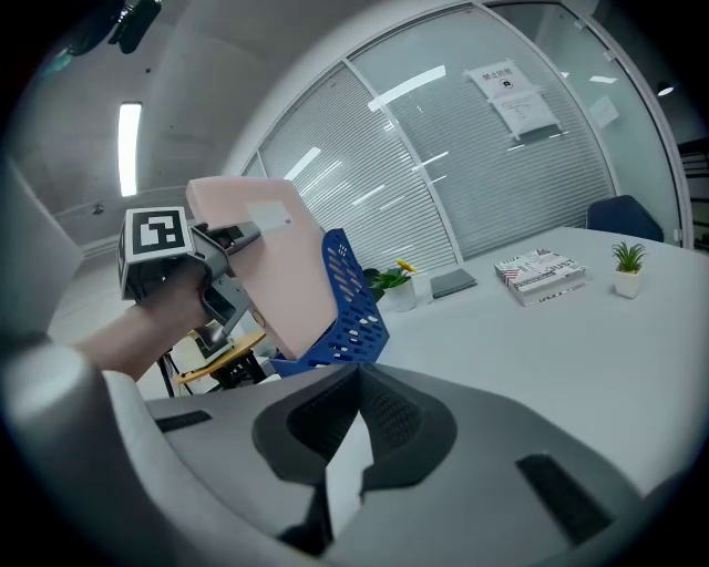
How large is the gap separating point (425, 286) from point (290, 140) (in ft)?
4.722

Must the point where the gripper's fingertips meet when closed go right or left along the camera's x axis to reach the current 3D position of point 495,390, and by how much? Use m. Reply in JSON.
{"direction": "right", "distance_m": 0.184}

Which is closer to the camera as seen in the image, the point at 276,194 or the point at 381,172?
the point at 276,194

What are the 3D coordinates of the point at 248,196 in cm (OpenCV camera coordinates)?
(-18.9, -14.8, 24.2)

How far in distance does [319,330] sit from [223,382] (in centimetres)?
157.1

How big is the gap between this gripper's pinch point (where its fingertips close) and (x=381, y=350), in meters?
0.298

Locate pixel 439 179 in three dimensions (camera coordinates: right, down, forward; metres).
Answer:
(0.417, -0.519, 0.726)

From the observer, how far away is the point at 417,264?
911 mm

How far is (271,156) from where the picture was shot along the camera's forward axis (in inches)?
45.58

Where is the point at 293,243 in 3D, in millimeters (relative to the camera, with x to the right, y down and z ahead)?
(-119, -72, 294)

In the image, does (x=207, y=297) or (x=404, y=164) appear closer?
(x=207, y=297)

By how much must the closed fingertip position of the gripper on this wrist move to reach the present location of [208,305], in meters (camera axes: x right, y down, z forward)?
(-0.146, -0.029, 0.032)

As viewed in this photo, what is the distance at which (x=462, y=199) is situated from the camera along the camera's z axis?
707 millimetres

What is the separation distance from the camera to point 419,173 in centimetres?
75.8

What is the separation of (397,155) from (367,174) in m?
0.201

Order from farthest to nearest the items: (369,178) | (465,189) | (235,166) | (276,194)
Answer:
(235,166) → (369,178) → (465,189) → (276,194)

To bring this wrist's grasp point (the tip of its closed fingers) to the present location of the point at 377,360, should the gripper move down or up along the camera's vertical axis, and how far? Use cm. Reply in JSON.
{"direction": "down", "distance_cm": 12.2}

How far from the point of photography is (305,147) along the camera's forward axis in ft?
3.283

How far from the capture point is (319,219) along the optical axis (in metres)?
1.130

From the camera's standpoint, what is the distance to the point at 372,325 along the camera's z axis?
0.380m

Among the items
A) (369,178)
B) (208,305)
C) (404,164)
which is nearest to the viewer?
(208,305)

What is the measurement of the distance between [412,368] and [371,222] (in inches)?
33.81

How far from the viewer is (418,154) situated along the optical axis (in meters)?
0.725

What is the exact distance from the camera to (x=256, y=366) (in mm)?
1311

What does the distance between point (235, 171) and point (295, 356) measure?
220.9cm

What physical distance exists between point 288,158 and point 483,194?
1.353 metres

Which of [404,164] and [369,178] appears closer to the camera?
[404,164]
